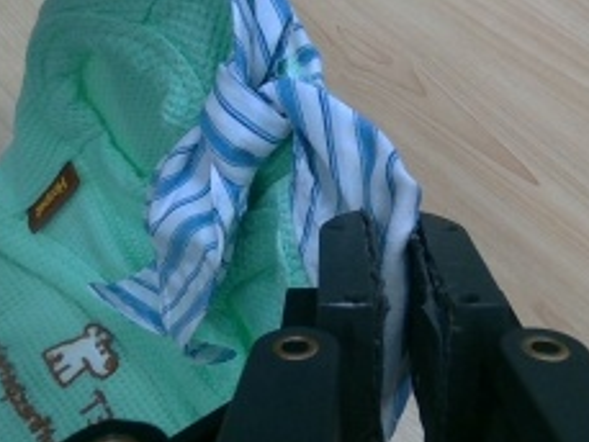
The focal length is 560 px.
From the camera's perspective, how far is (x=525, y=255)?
24.0cm

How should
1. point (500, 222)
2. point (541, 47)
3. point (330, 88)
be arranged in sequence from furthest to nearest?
1. point (541, 47)
2. point (330, 88)
3. point (500, 222)

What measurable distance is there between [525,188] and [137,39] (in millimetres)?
200

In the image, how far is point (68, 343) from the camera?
0.206 m

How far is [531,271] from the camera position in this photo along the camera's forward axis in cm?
23.7

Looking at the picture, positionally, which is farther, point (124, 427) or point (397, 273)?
point (397, 273)

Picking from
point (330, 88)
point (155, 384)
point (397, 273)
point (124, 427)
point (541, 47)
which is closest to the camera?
point (124, 427)

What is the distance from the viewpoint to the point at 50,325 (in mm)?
209

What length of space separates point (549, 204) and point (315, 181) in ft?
0.637

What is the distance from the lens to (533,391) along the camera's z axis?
0.191ft

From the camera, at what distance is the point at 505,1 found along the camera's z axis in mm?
316

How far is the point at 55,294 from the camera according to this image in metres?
0.213

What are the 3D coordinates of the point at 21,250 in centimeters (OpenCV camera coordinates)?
(-10.0, 1.1, 21.6)

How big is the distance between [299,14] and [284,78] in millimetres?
216

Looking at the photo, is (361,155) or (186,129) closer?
(361,155)

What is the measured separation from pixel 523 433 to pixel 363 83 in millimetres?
241

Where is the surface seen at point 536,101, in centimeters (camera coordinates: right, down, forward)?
(12.6, -6.3, 28.2)

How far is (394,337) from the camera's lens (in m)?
0.088

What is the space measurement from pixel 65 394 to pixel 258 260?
0.125 metres

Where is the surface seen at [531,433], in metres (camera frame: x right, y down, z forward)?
(0.025, 0.022, 0.057)

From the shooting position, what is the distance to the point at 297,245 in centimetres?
10.1

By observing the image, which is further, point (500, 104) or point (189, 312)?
point (500, 104)

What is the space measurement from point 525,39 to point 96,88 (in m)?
0.251
